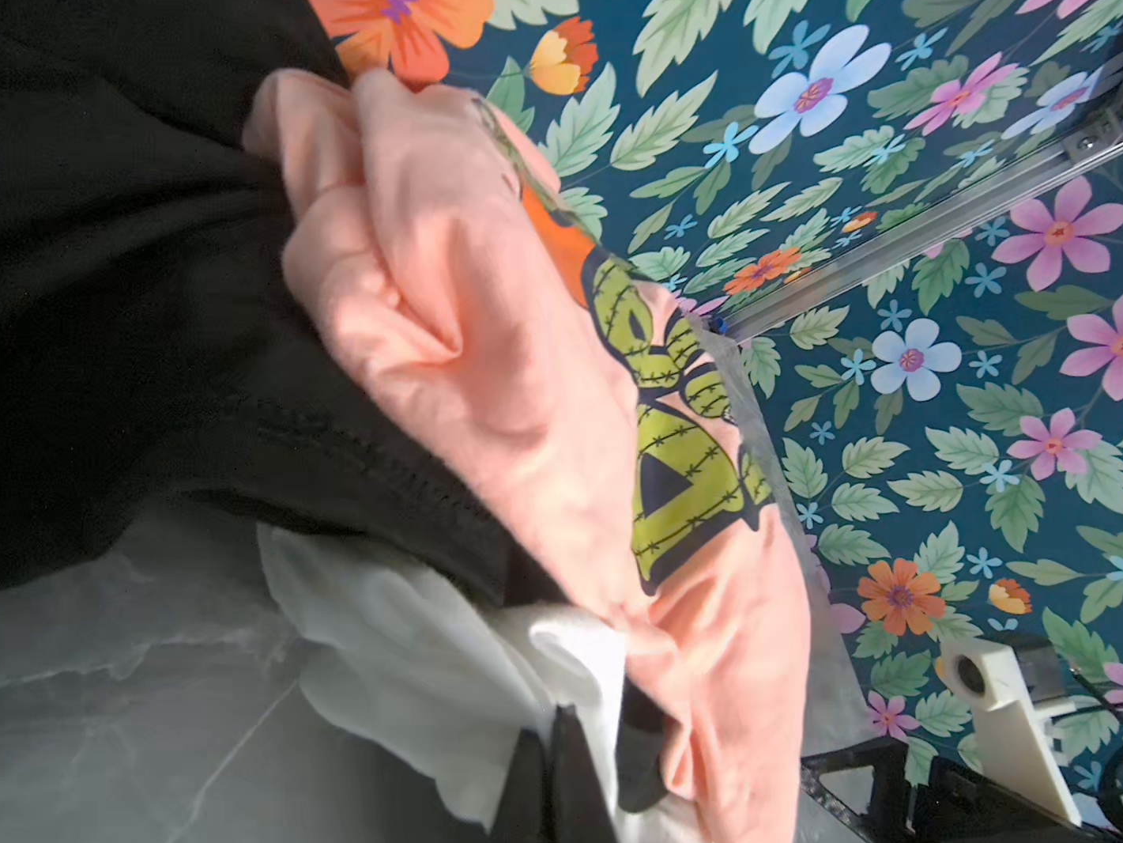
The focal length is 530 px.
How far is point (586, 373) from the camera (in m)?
0.15
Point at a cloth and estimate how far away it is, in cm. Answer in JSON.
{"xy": [536, 363], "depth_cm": 13.6}
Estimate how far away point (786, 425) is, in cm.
70.8
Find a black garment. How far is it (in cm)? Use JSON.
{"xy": [14, 172], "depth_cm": 11.0}
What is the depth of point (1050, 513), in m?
0.56
